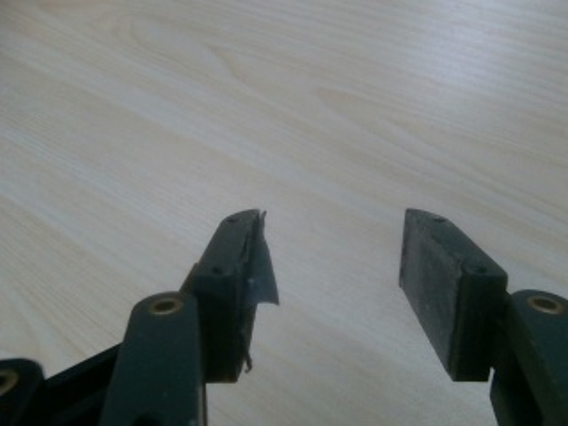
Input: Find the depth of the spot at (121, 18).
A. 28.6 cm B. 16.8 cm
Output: A
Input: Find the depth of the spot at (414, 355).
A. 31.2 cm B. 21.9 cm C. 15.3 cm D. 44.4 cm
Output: C
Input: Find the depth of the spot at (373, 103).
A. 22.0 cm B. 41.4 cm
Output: A
